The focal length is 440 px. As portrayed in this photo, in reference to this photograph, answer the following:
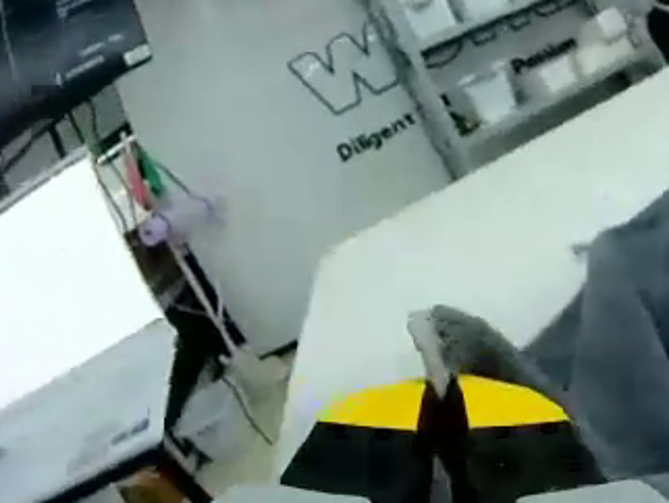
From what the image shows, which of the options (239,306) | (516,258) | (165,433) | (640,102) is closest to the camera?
(165,433)

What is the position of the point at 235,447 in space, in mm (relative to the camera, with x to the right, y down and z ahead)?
(-531, 976, 2019)

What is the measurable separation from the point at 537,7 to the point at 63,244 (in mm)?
3061

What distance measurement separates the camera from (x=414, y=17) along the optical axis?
198.7 cm

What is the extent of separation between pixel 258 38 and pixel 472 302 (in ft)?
8.61

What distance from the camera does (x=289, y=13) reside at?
101.03 inches

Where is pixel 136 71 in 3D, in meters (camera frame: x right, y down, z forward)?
(-1.381, -1.099, 2.557)

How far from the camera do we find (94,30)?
0.41 meters

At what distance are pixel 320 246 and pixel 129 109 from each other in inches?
62.12

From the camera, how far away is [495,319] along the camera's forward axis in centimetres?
42.4

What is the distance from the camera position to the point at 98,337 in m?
0.48

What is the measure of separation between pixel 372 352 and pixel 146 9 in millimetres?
2924

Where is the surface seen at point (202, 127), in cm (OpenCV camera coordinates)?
(-87.4, -75.0, 268.1)

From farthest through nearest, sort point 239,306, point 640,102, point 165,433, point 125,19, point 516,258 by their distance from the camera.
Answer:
point 239,306
point 640,102
point 516,258
point 125,19
point 165,433

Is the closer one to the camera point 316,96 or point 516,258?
point 516,258

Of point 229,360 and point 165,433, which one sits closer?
point 165,433

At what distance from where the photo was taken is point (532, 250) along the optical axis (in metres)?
0.51

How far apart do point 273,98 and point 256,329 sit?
4.948 ft

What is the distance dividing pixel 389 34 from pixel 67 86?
8.120 feet

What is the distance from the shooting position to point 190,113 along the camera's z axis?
2654mm

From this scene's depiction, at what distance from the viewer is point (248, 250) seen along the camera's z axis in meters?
2.85

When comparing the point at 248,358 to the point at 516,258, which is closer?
the point at 516,258

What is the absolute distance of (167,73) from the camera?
101.71 inches
